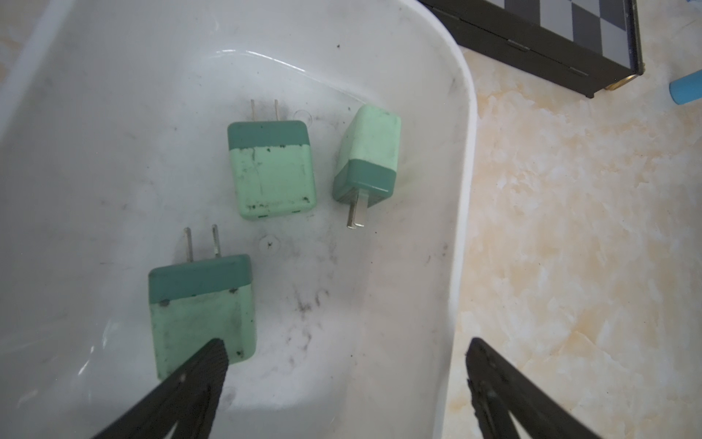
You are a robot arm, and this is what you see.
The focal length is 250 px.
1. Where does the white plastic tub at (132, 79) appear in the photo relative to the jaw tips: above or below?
Above
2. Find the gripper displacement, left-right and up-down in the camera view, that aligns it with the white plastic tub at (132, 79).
Left: 3.8in / up: 3.5in
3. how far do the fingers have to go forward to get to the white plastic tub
Approximately 2.4in
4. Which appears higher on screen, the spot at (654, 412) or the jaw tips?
The jaw tips
